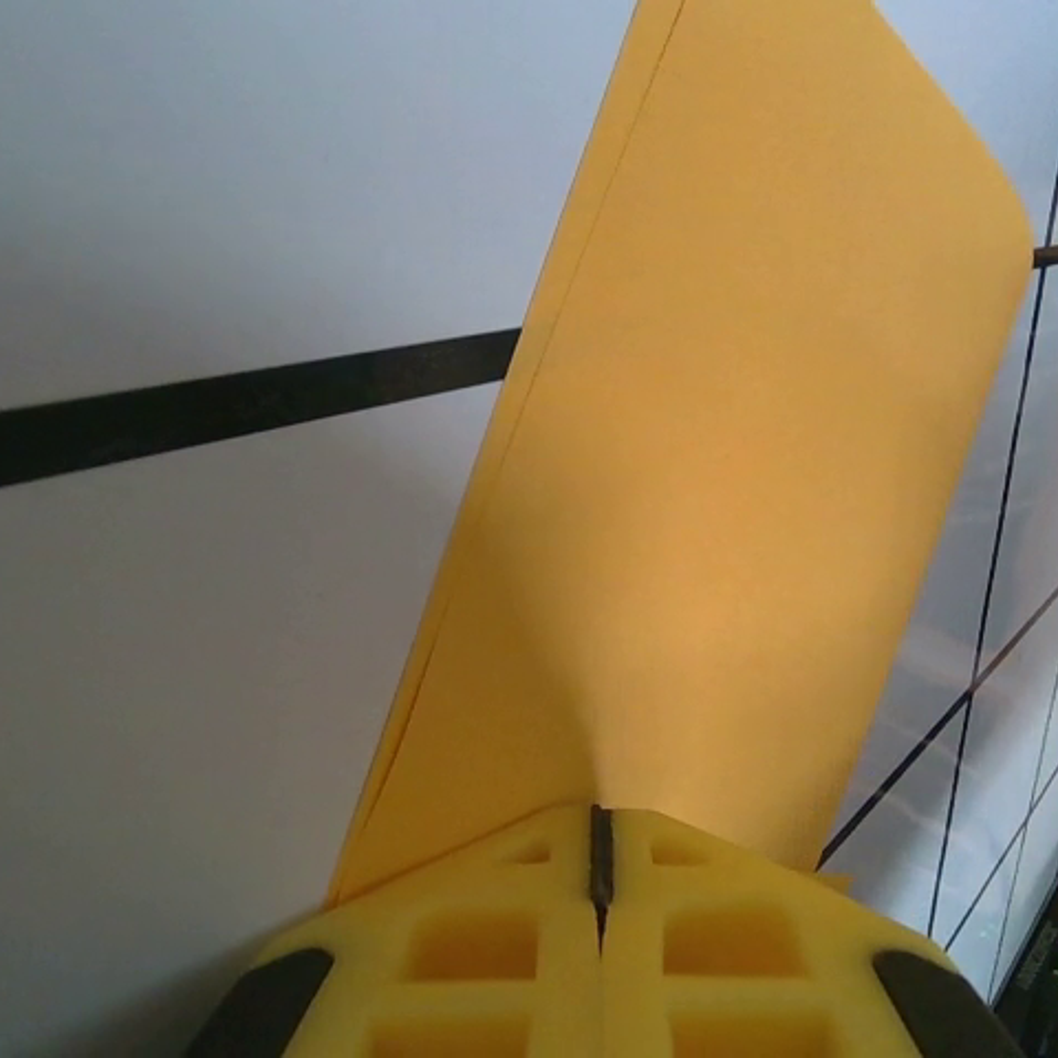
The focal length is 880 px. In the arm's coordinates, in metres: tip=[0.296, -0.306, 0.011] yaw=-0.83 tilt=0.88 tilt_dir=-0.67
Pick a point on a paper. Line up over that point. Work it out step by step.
Paper: at (785, 270)
Where the gripper would land: (575, 837)
Error right in the picture ~ 0.036 m
Error up in the picture ~ 0.058 m
Picture right, in the arm's axes = (cos(yaw), sin(yaw)) = (cos(-0.83), sin(-0.83)) = (0.675, -0.738)
Picture up, in the arm's axes = (-sin(yaw), cos(yaw)) = (0.738, 0.675)
Move = error right * picture right + error up * picture up = 0.036 * (0.675, -0.738) + 0.058 * (0.738, 0.675) = (0.067, 0.013) m
Goal = tip + move = (0.296, -0.306) + (0.067, 0.013) = (0.363, -0.293) m
Distance to move = sqrt(0.067**2 + 0.013**2) = 0.068 m
Lined up to begin with (within 0.02 m)? 0.068 >= 0.02, so no
